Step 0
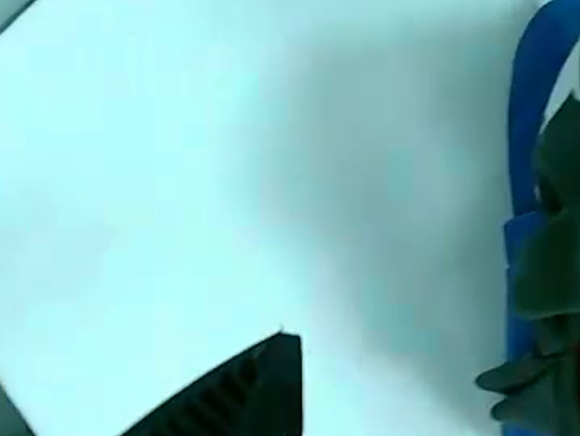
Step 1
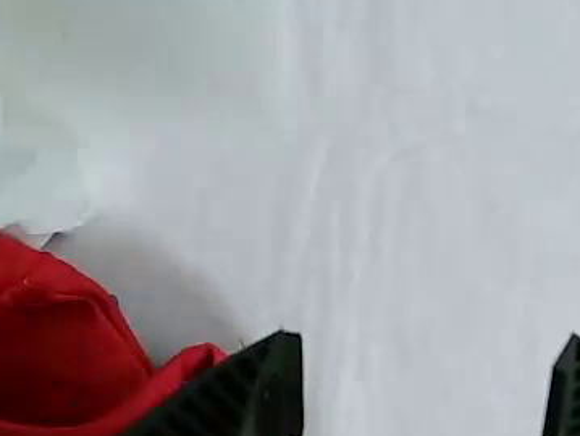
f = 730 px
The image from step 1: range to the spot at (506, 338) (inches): 9.3
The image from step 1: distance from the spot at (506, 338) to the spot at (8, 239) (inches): 6.1
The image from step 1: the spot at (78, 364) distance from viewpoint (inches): 8.6
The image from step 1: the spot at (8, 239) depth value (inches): 8.1
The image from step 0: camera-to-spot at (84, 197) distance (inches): 12.4
